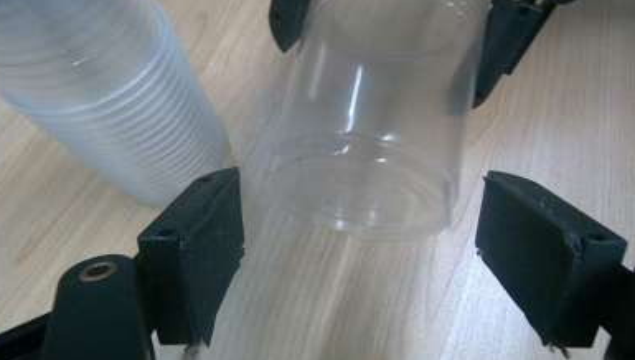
- How far does the camera sit from the spot at pixel (165, 350)?
a) 3.2 inches b) 10.2 inches c) 4.7 inches d) 7.0 inches
- d) 7.0 inches
- depth of the spot at pixel (512, 296)
a) 1.9 inches b) 10.5 inches c) 5.9 inches d) 3.3 inches
- d) 3.3 inches
- What's the z-distance of the spot at pixel (460, 81) from the camera?
a) 2.2 inches b) 4.4 inches
- b) 4.4 inches
- What depth does the camera see the spot at pixel (112, 222) at?
a) 13.2 inches b) 8.3 inches
- b) 8.3 inches
- Estimate the distance from the camera to the spot at pixel (30, 156).
a) 2.7 inches b) 17.5 inches c) 9.4 inches d) 5.0 inches
- c) 9.4 inches
- the depth at the spot at pixel (225, 63)?
a) 10.3 inches b) 18.7 inches
- a) 10.3 inches
- Taking depth into account, what's the distance between the spot at pixel (512, 296) and the spot at pixel (604, 114)?
a) 5.3 inches b) 7.9 inches
- b) 7.9 inches
